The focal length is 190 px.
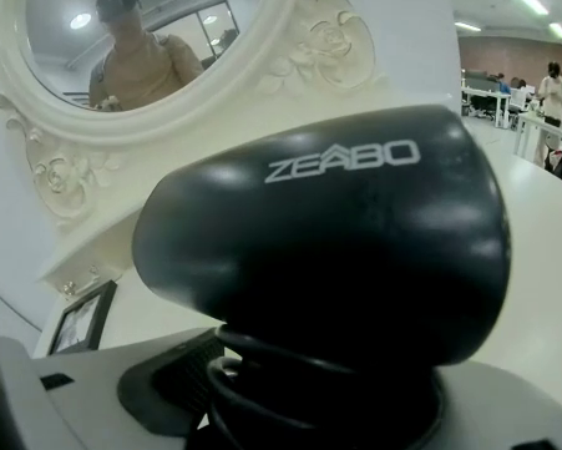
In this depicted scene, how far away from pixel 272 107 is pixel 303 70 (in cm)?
7.6

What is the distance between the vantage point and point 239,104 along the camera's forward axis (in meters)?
0.25

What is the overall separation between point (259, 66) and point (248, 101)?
54 millimetres

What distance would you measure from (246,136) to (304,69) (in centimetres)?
13.8

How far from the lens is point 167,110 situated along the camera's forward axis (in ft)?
0.76

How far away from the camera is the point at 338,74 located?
0.826 ft

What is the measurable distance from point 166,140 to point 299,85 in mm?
219

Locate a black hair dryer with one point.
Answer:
(344, 232)

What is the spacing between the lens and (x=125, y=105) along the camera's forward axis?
0.23 meters

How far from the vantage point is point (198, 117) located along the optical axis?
0.25 m

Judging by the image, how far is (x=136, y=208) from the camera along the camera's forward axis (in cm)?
20.1

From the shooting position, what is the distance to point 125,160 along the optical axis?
0.811 feet

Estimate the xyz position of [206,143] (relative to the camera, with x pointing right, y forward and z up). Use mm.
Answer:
(-115, 271, 127)

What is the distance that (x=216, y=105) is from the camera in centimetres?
24.5

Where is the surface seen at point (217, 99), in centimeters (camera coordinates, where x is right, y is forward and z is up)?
(-9.1, 24.1, 18.4)
